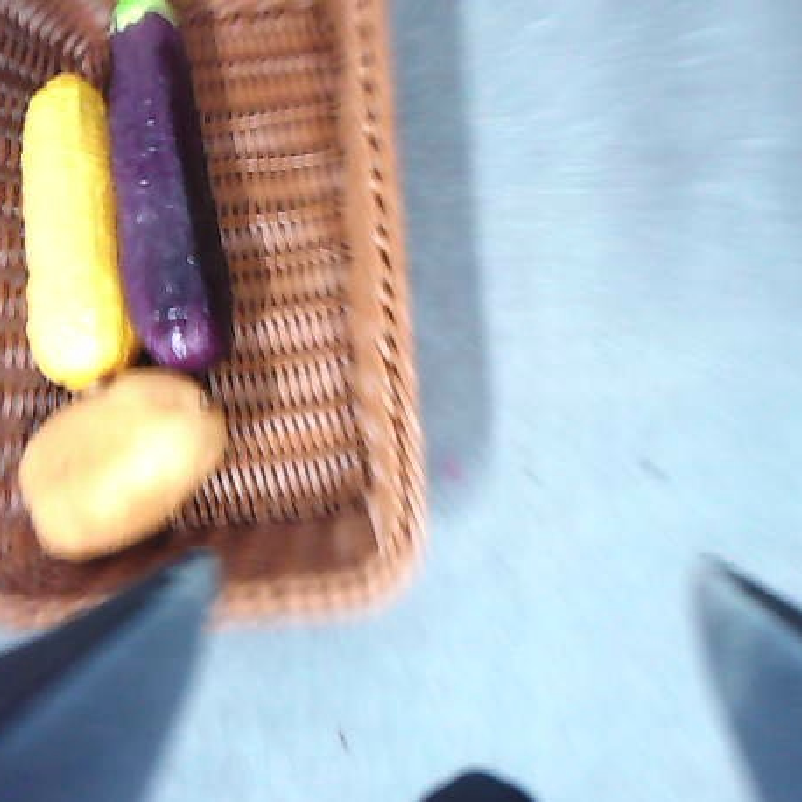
Could a parallel gripper set to 1.3 inches close around the tan potato at column 112, row 464?
a: Yes
b: No
-> b
2 inches of clearance, enough for the yellow corn cob at column 77, row 324?
a: No
b: Yes
-> b
Along its longest axis, how long is the yellow corn cob at column 77, row 324?
a: 3.0 inches
b: 5.0 inches
c: 8.2 inches
d: 13.5 inches
-> b
How far does the purple eggplant at column 170, row 254 sit from the tan potato at column 112, row 464?
a: 5.3 inches
b: 3.4 inches
c: 12.5 inches
d: 8.1 inches
-> b
